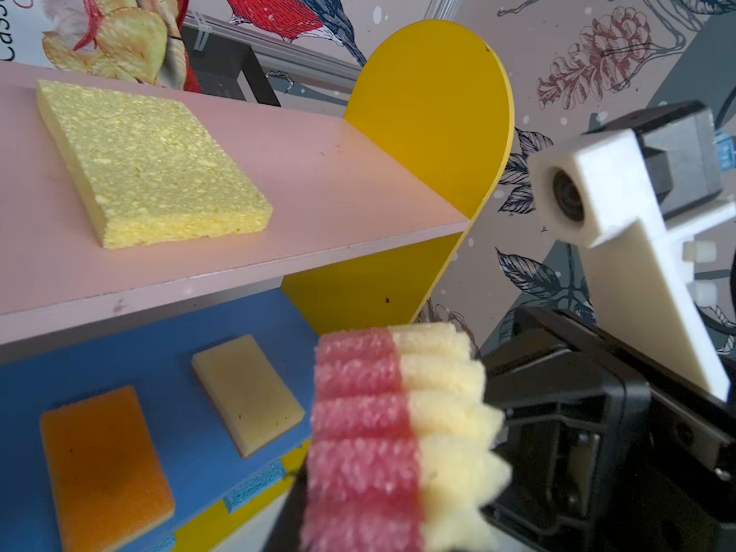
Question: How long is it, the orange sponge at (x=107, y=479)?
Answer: about 11.7 cm

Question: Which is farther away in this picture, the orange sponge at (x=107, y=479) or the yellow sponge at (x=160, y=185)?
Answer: the orange sponge

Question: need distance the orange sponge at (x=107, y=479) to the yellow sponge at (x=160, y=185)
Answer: about 25.9 cm

